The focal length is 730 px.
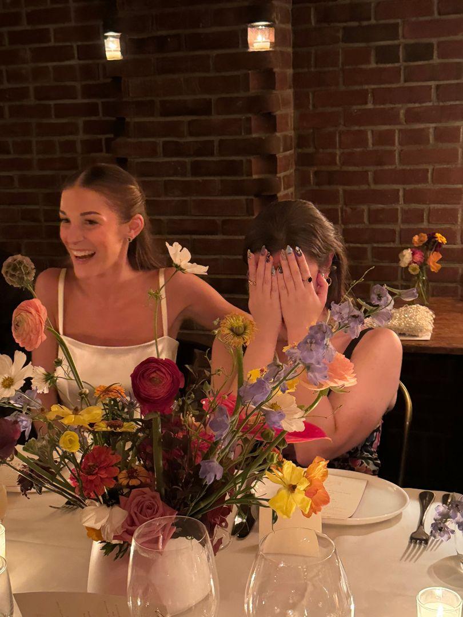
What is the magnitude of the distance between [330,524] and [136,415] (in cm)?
43

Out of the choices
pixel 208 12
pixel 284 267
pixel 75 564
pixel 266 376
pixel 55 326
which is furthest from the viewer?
pixel 208 12

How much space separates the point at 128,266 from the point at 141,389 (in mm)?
1505

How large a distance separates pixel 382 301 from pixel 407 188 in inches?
87.2

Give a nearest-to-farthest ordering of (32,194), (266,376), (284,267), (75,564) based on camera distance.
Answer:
(266,376), (75,564), (284,267), (32,194)

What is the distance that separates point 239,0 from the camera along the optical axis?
271cm

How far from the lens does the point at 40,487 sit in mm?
966

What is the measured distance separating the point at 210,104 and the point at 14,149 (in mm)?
1064

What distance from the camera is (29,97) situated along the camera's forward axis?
3285mm

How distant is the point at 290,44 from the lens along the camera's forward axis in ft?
9.84

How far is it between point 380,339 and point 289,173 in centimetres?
140

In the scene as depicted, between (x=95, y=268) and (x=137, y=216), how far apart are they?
21cm

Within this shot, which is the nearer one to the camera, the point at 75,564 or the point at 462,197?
the point at 75,564

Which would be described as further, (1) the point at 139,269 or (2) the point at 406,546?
(1) the point at 139,269

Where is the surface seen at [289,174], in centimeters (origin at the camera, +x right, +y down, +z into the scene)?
(24, -55, 302)

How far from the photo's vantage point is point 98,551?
978 millimetres

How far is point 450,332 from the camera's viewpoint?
2.54 m

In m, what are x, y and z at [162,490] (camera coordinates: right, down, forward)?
(-0.09, 0.23, 0.94)

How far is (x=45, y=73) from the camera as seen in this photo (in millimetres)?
3240

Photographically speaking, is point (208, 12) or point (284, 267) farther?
point (208, 12)

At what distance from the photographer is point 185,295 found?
2.24 metres

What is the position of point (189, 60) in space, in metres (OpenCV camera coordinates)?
(-0.16, -0.94, 2.80)

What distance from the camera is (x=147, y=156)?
115 inches
